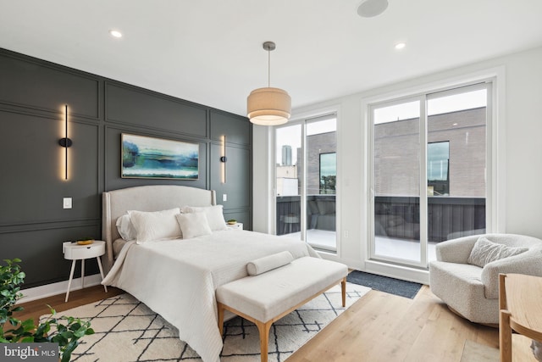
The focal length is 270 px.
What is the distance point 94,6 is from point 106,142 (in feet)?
5.98

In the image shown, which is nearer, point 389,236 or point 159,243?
point 159,243

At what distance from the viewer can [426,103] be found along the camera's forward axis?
3709mm

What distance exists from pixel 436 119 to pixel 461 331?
2.56 m

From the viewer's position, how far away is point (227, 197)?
5.11 m

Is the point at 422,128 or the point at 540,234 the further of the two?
the point at 422,128

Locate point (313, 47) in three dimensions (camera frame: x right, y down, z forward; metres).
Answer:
(0.44, -1.39, 2.82)

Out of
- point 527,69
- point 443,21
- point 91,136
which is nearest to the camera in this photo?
point 443,21

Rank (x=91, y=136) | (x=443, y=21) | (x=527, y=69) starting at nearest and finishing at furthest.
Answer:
(x=443, y=21) → (x=527, y=69) → (x=91, y=136)

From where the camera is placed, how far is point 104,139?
356 cm

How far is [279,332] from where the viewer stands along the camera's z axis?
235 centimetres

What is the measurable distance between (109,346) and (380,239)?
355 cm

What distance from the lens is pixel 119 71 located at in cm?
340

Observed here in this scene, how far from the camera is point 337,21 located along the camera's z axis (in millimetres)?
2396

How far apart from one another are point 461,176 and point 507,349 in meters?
2.82

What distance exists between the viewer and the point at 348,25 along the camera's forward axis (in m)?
2.46

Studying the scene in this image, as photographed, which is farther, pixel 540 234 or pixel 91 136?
pixel 91 136

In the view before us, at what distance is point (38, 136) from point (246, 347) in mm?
3156

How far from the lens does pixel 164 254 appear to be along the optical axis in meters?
2.66

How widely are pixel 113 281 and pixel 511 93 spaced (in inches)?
195

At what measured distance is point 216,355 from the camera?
6.24 feet

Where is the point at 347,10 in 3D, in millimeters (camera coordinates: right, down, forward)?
(636, -1412, 2248)

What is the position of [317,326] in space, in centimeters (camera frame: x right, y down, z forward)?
(42, 132, 246)
